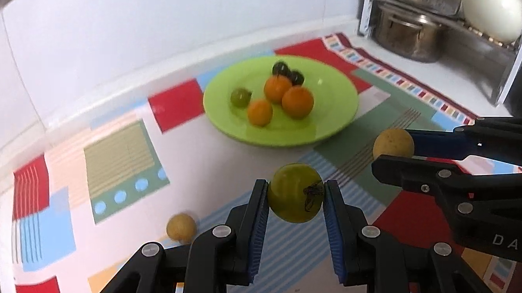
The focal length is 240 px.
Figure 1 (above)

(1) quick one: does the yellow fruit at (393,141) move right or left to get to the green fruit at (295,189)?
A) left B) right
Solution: A) left
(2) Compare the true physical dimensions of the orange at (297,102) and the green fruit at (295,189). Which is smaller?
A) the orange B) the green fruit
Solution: B) the green fruit
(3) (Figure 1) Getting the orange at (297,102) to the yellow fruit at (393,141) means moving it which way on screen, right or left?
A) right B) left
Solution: A) right
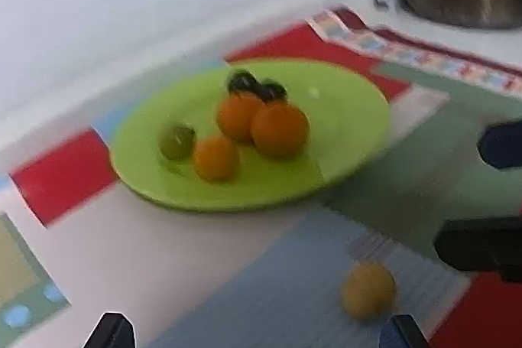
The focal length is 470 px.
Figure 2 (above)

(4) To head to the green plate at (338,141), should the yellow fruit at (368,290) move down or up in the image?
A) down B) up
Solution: B) up
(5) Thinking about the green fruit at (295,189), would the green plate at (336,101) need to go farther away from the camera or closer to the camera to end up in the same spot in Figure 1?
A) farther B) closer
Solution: B) closer
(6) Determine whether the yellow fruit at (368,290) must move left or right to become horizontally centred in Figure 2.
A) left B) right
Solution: A) left
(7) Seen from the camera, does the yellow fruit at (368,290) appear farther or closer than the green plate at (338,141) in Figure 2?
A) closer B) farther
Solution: A) closer
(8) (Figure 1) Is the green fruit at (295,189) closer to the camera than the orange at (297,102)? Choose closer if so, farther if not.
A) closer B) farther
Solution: A) closer
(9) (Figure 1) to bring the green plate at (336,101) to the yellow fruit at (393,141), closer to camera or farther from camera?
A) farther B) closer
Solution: B) closer
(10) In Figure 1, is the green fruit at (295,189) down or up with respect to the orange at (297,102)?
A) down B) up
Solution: A) down
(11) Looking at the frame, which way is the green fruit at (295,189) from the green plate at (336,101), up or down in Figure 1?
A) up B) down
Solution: B) down
